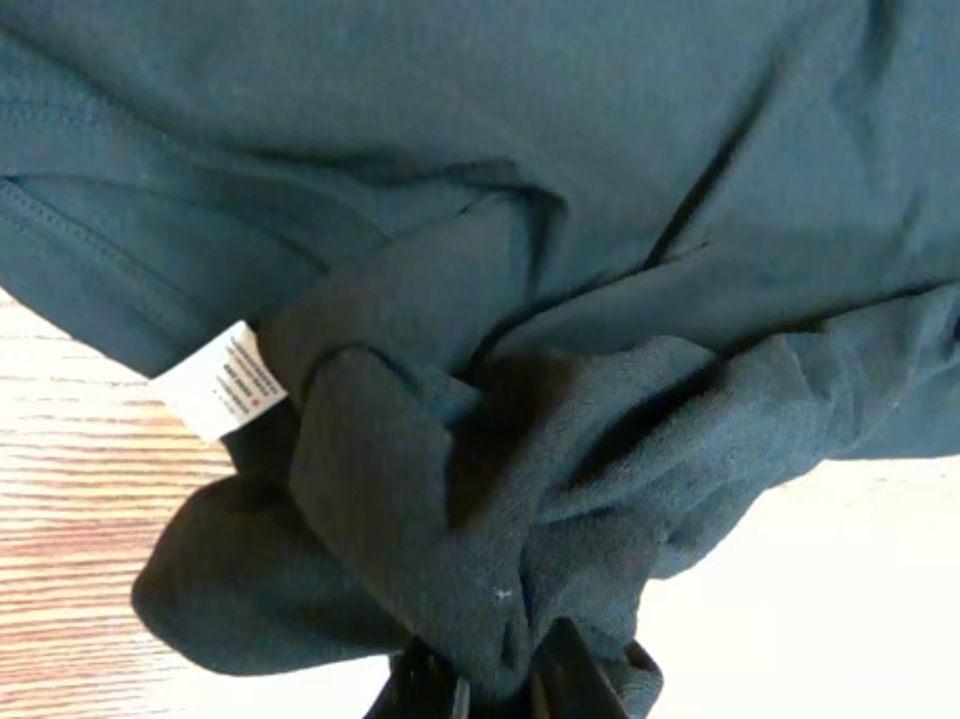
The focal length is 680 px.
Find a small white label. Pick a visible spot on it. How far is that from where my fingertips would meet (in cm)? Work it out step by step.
Where the fingertips would meet: at (496, 620), depth ≈ 9.5 cm
Small white label: at (219, 388), depth ≈ 19.6 cm
Ahead = object depth − fingertip depth = 19.6 − 9.5 = 10.1 cm
Right of the fingertips ≈ -8.1 cm
Down from the fingertips ≈ -3.1 cm
Total distance = √(ahead² + right² + down²) = √(10.1² + (-8.1)² + (-3.1)²) = 13.3 cm
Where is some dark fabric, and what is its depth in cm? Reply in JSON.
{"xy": [648, 252], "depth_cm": 22.4}
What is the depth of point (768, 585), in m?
0.278
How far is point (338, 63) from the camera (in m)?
0.180
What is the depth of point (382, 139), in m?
0.186
